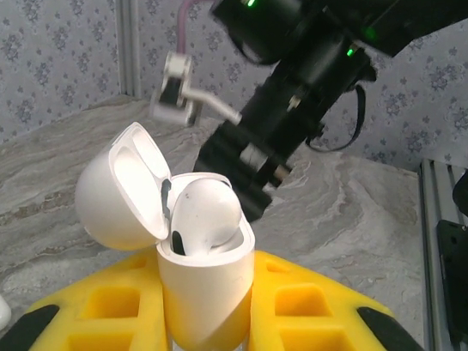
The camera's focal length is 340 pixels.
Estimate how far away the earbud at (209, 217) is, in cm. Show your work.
Physical size ~ 1.4 cm
Edge pixels: (172, 217), (240, 217)
Size in pixels = 240 - 172 = 68 px
Distance = focal length * physical size / size in pixels = 340 * 1.4 / 68 = 7.0 cm
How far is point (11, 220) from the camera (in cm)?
45.4
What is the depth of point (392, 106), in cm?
66.1
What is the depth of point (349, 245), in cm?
44.5
